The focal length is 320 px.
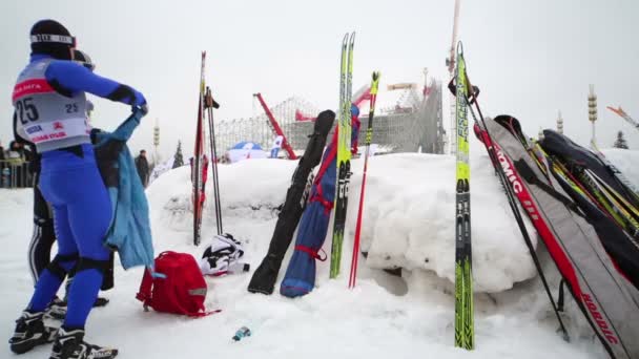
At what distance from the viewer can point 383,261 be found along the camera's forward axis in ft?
8.46

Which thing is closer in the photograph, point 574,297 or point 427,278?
point 574,297

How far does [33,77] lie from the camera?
1723 millimetres

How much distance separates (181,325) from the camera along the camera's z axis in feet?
6.88

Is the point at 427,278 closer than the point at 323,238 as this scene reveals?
Yes

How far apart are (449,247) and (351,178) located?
1.34 meters

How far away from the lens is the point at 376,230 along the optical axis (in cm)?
265

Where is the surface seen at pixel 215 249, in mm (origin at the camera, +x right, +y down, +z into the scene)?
(-1038, 700, 3203)

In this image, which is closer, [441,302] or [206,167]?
[441,302]

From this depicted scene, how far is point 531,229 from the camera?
2.19 metres

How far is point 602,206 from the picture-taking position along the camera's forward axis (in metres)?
2.56

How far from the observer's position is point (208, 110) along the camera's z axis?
14.4 ft

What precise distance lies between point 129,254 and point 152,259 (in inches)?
10.9

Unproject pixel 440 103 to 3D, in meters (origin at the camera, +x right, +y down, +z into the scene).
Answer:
(5.14, -3.23, 13.53)

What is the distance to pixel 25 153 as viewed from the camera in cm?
223

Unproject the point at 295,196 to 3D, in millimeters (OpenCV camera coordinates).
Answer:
(-238, 174, 3213)

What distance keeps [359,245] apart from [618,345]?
1713mm

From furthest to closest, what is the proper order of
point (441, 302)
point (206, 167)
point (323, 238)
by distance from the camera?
1. point (206, 167)
2. point (323, 238)
3. point (441, 302)

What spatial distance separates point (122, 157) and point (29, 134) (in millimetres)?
465

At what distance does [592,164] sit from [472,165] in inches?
40.2

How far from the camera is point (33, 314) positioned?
6.10 ft

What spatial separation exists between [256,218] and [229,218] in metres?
0.40

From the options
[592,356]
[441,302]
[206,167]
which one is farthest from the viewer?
[206,167]
